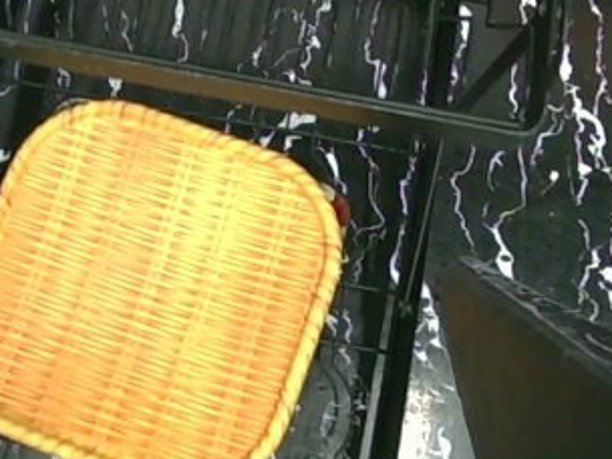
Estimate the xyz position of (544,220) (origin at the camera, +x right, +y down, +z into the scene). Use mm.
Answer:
(154, -7, 530)

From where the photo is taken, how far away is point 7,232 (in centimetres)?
43.9

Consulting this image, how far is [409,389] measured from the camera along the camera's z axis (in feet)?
1.646

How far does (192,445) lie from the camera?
428 mm

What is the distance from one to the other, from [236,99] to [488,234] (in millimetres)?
290

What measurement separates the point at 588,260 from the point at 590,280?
0.043 feet

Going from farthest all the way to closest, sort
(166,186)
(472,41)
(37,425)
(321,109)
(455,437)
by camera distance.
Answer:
(472,41) > (455,437) > (166,186) > (37,425) > (321,109)

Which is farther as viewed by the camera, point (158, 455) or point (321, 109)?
point (158, 455)

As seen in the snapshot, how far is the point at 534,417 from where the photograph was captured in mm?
113

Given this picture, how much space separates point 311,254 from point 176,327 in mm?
87

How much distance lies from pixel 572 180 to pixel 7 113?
377 mm

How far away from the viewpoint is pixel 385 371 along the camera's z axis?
488mm

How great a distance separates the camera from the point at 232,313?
0.449m

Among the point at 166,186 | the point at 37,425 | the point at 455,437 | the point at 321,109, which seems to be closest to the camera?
the point at 321,109

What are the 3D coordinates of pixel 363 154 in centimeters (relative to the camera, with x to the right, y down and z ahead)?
(3.7, -5.1, 52.7)

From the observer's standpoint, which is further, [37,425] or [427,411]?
[427,411]

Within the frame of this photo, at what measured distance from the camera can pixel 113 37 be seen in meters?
0.526

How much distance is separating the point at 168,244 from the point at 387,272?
0.145m

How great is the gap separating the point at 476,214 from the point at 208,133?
188mm

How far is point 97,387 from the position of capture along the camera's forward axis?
434 millimetres

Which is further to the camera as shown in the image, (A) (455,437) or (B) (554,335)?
(A) (455,437)

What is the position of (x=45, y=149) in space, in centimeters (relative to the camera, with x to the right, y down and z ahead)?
(-15.3, -4.7, 44.7)

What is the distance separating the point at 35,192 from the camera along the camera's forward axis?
0.446 metres
